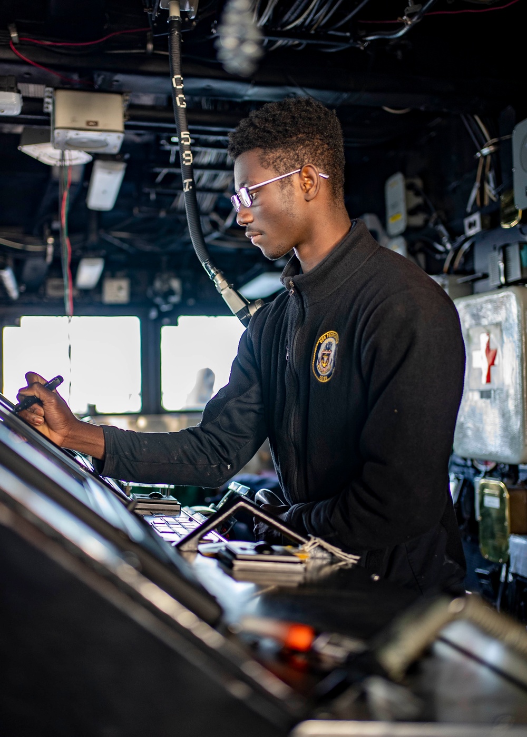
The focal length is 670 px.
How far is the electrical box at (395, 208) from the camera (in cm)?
382.4
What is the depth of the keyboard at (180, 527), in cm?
123.7
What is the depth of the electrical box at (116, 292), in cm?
642.2
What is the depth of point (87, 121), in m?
2.725
